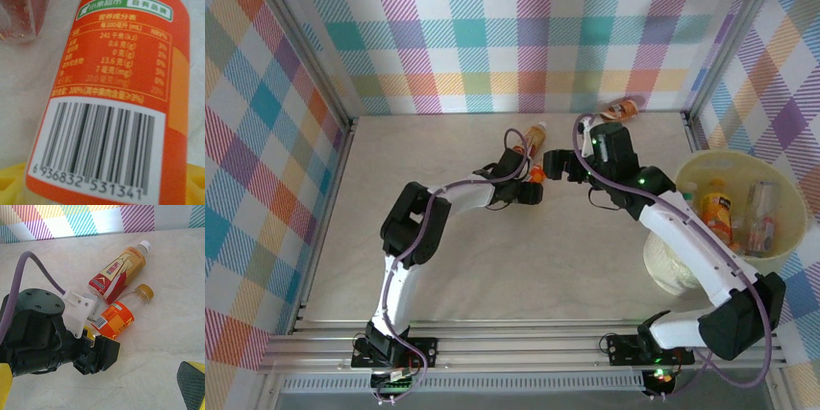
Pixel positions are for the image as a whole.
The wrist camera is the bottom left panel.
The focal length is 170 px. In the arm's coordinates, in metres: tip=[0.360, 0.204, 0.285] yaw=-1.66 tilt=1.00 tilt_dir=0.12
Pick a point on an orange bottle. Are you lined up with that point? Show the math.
Orange bottle: at (118, 319)
Going straight down, the gripper lands at: (137, 392)
Error right in the picture ≈ -0.016 m
Error up in the picture ≈ 0.129 m
Picture right, in the arm's axes = (cos(yaw), sin(yaw)) = (cos(-1.66), sin(-1.66)) = (-0.089, -0.996)
Picture up, in the arm's axes = (-sin(yaw), cos(yaw)) = (0.996, -0.089)
Move = error right × picture right + error up × picture up = -0.016 × (-0.089, -0.996) + 0.129 × (0.996, -0.089) = (0.130, 0.004) m
Goal = tip + move = (0.360, 0.204) + (0.130, 0.004) = (0.490, 0.208) m
Length of the move = √(0.130² + 0.004²) = 0.130 m
Lined up (within 0.02 m)? 0.130 ≥ 0.02, so no
